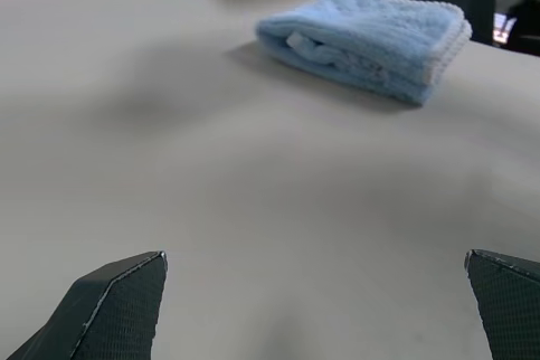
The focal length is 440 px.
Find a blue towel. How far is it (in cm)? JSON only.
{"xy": [387, 46], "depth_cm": 33.9}
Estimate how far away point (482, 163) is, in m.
0.292
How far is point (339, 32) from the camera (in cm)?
35.1
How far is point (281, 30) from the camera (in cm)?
37.4
